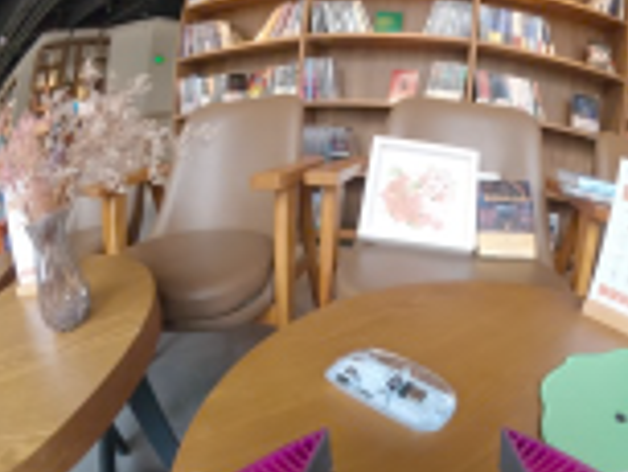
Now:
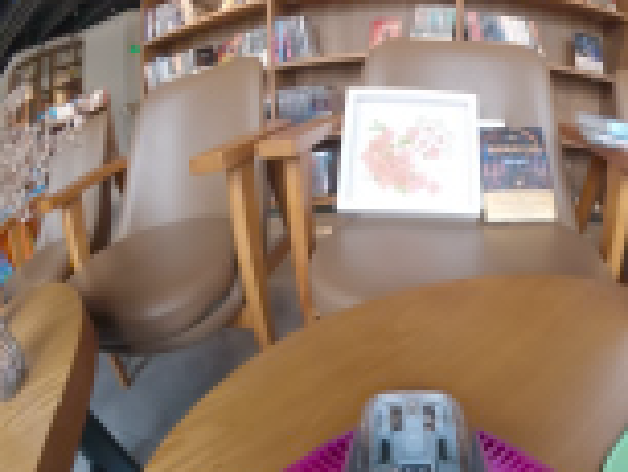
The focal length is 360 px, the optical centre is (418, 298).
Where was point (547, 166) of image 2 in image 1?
[532, 214]
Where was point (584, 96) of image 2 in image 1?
[578, 154]
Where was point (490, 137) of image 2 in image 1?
[486, 187]
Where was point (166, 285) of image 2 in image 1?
[211, 275]
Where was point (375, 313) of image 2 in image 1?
[397, 294]
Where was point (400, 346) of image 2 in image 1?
[414, 311]
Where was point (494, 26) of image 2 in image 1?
[501, 85]
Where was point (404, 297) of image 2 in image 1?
[416, 287]
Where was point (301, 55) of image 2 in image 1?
[327, 95]
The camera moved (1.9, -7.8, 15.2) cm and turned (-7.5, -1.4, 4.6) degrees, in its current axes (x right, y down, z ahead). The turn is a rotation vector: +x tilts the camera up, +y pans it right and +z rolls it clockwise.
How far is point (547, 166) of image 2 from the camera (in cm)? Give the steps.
In image 1: (532, 214)
Lens distortion: too large to triangulate
Depth ≈ 72.2 cm
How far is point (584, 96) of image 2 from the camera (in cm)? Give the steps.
In image 1: (578, 154)
Lens distortion: too large to triangulate
Depth ≈ 166.2 cm
